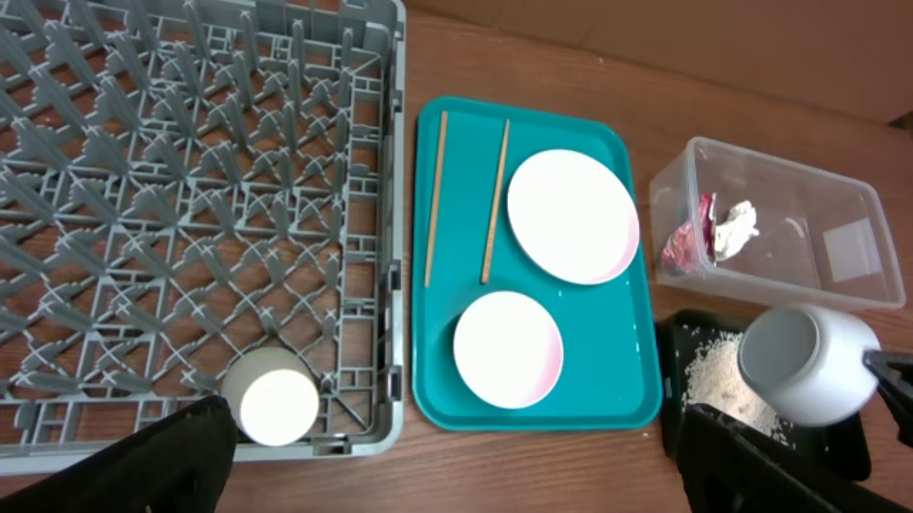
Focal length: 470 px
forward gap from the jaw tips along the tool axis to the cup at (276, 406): 19 cm
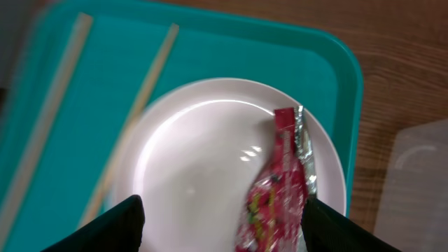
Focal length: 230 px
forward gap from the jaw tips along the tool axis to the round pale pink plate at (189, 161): 10 cm
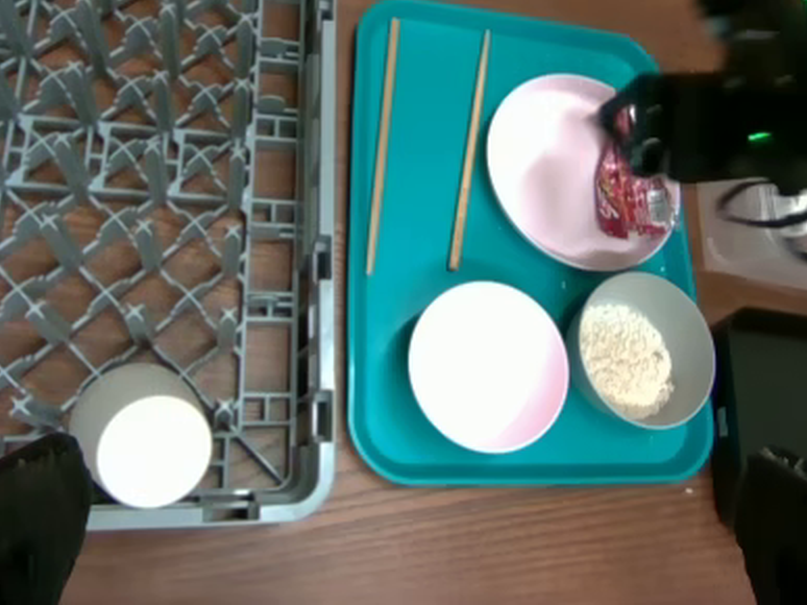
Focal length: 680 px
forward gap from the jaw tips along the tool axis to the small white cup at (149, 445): 19 cm
